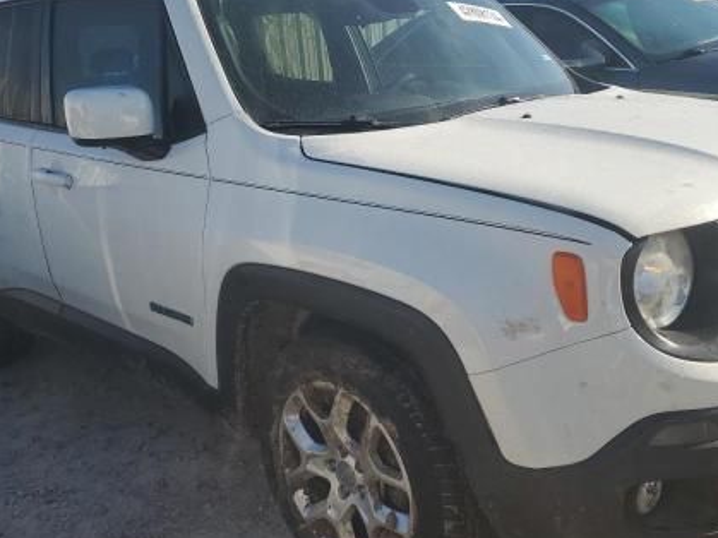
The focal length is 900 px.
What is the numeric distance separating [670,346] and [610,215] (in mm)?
324

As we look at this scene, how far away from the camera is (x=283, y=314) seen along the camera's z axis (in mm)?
2842

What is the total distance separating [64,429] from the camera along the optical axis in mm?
4158

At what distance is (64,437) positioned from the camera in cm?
407

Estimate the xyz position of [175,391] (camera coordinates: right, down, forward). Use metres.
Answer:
(-0.67, 0.45, 3.30)

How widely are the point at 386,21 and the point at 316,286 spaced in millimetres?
1382

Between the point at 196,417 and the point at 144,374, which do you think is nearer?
the point at 144,374

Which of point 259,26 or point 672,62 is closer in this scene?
point 259,26

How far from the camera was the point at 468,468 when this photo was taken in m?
2.25

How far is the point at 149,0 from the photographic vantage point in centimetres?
322

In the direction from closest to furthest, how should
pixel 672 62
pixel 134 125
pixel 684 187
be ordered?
pixel 684 187, pixel 134 125, pixel 672 62

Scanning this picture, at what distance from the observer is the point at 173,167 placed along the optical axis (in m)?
3.00

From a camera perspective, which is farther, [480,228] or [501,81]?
[501,81]

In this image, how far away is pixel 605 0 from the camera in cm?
614

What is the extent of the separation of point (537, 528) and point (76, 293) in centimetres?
227

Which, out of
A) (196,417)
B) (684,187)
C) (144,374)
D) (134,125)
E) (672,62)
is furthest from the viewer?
(672,62)

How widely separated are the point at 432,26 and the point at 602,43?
9.22 ft

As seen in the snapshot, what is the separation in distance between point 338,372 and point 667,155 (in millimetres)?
1060

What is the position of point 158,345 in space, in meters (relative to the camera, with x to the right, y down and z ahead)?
(-0.73, 0.28, 3.29)

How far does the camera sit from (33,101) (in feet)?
12.8

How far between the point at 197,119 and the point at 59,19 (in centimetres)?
121

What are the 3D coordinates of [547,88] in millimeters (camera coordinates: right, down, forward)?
(710, -681, 3337)

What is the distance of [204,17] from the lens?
3050mm
